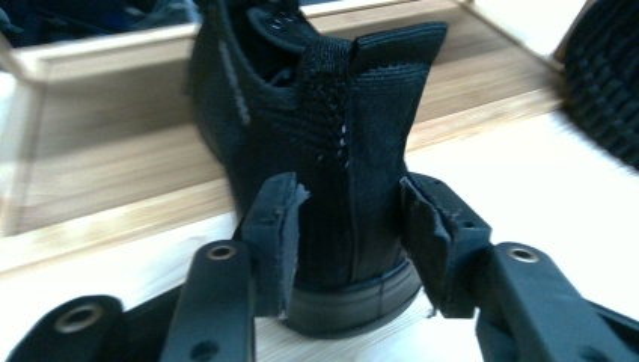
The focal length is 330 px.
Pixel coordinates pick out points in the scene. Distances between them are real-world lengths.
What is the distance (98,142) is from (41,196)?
50 mm

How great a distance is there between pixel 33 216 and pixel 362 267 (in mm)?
202

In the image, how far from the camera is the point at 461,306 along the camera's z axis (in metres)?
0.079

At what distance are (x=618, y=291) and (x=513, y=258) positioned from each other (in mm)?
174

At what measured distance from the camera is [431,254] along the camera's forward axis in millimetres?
84

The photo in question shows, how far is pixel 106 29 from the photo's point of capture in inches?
56.69

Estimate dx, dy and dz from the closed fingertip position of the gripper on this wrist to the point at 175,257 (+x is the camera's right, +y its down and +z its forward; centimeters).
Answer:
(-9.2, 3.6, 7.3)

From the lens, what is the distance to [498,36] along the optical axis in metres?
0.338

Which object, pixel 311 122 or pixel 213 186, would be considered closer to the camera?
pixel 311 122

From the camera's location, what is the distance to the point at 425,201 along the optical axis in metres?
0.088

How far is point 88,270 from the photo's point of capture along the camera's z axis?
180 mm

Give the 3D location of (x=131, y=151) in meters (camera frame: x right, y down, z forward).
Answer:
(-0.131, -0.021, 0.228)

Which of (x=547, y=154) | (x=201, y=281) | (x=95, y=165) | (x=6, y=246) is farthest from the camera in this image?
(x=547, y=154)

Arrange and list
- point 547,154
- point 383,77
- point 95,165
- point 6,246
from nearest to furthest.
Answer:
1. point 383,77
2. point 6,246
3. point 95,165
4. point 547,154

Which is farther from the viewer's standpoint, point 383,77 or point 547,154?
point 547,154

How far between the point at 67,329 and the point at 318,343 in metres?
0.129

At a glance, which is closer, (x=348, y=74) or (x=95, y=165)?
(x=348, y=74)

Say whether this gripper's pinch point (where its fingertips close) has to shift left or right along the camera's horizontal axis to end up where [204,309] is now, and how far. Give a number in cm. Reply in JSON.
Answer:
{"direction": "left", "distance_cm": 2.9}

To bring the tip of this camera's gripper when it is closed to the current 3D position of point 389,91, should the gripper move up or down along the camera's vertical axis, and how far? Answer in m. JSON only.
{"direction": "up", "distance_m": 0.031}

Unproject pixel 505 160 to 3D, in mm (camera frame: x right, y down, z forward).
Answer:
(136, -15, 238)

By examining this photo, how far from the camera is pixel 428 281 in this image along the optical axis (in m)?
0.086

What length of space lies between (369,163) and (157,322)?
63 millimetres

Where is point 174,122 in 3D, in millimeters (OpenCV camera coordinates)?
(-110, -44, 247)

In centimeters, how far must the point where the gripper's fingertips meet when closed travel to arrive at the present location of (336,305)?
4.1

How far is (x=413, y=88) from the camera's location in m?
0.088

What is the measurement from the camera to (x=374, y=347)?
16.2 cm

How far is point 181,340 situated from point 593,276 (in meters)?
0.225
